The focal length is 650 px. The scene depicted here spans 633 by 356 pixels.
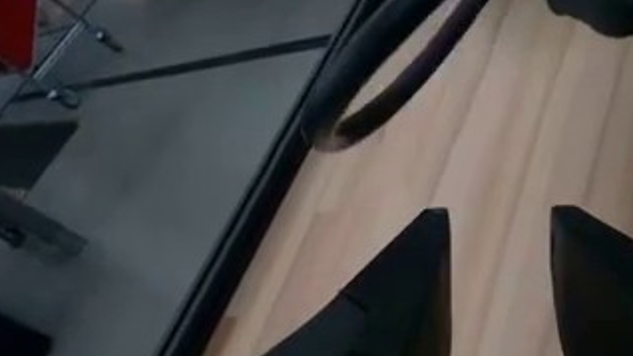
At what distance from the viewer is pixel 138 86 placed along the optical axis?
10.854 feet

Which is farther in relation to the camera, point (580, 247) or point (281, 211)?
point (281, 211)

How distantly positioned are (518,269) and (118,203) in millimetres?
2510

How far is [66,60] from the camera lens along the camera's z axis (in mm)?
4155

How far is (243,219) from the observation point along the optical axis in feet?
1.467

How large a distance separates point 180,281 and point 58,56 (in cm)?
252.4

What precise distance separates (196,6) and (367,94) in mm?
3226

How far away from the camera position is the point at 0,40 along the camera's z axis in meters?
3.473

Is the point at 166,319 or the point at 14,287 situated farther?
the point at 14,287

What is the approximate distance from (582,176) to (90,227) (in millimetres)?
2594

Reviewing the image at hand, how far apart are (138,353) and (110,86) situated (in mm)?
1934

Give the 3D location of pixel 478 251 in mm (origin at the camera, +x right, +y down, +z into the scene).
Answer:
(82, 37, 321)

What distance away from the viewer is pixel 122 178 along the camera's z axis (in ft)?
9.115

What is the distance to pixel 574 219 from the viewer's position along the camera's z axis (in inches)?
3.65

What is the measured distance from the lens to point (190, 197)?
233.0cm

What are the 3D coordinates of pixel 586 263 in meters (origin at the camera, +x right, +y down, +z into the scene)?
(0.035, 0.011, 0.081)

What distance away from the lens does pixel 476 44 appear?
41.7 centimetres

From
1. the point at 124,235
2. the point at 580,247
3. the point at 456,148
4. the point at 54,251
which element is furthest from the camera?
the point at 54,251

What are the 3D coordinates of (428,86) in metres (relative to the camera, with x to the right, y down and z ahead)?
(0.076, -0.062, 0.426)

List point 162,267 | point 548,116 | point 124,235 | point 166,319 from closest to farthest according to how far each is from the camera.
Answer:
1. point 548,116
2. point 166,319
3. point 162,267
4. point 124,235

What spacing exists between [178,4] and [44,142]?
1.000m

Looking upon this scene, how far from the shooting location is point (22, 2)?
3566 mm
